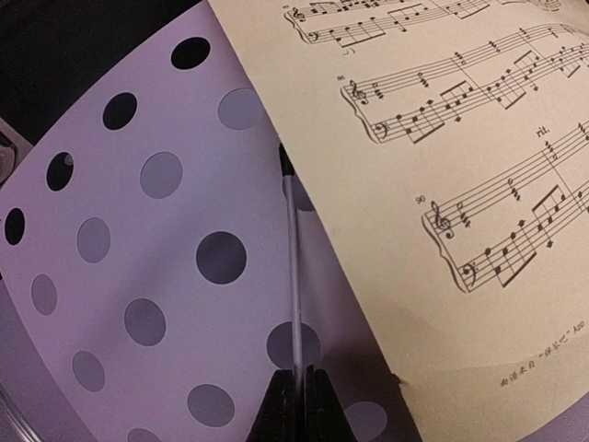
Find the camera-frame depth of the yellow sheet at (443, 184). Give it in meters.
The yellow sheet at (443, 184) appears at a camera distance of 0.115 meters.

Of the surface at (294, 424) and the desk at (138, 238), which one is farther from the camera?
Between the surface at (294, 424) and the desk at (138, 238), the one that lies farther from the camera is the desk at (138, 238).

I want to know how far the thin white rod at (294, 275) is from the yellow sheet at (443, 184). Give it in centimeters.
The vector from the thin white rod at (294, 275) to the yellow sheet at (443, 184) has a length of 6.6 centimeters.

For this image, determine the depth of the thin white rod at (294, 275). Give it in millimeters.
Seen from the camera, the thin white rod at (294, 275) lies at a depth of 119 millimeters.

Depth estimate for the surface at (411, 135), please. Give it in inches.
Along the camera's viewing axis, the surface at (411, 135) is 4.7 inches out.

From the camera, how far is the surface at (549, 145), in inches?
The estimated depth of the surface at (549, 145) from the camera is 4.4 inches.

